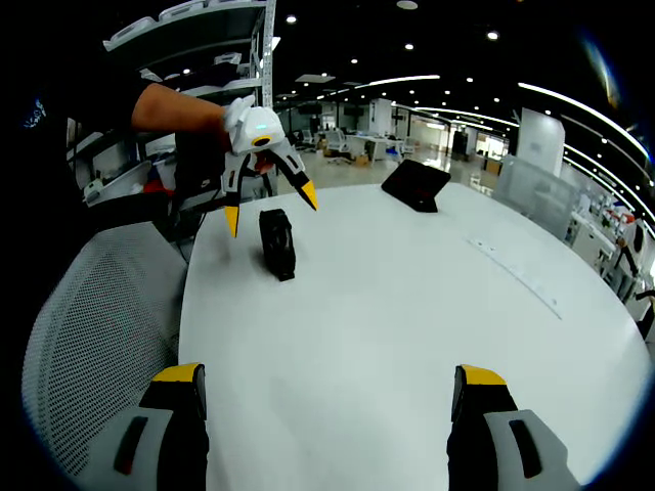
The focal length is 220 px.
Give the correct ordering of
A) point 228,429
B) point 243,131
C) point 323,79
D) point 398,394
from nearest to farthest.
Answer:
point 228,429 < point 398,394 < point 243,131 < point 323,79

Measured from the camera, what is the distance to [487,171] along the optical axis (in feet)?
13.813

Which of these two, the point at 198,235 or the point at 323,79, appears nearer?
the point at 198,235

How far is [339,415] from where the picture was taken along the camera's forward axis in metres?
0.162

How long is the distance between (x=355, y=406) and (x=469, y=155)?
6458 mm

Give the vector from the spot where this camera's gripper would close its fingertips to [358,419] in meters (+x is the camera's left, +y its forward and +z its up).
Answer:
(-0.023, 0.033, -0.083)

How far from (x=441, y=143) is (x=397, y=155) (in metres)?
1.751

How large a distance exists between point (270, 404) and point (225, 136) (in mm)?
357

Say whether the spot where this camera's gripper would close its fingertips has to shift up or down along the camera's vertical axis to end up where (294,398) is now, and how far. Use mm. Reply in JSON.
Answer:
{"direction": "down", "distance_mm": 69}

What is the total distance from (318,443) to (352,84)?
6247mm

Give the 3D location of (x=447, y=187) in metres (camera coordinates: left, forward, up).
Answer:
(-0.529, 0.827, 0.329)

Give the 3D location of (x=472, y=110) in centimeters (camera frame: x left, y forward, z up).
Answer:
(-398.3, 395.4, 419.6)

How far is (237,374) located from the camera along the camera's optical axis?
19.1cm

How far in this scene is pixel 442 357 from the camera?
0.679 ft

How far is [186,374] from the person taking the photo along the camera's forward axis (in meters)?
0.082

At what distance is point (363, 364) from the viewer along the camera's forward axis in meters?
0.208

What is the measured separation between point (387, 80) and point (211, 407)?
616.9 centimetres

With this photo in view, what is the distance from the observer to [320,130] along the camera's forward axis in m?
4.917

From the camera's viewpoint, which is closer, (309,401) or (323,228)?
(309,401)

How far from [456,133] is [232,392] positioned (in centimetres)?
665.8

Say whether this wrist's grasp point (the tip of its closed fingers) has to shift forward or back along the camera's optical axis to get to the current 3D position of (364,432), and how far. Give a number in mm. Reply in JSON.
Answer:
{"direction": "forward", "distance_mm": 22}

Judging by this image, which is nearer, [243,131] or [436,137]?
[243,131]

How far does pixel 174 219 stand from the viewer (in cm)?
100.8

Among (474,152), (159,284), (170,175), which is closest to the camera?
(159,284)

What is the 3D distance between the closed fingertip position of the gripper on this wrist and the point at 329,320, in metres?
0.132

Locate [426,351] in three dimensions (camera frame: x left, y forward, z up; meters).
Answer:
(-0.111, 0.216, -0.104)

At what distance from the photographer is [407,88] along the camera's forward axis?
13.507ft
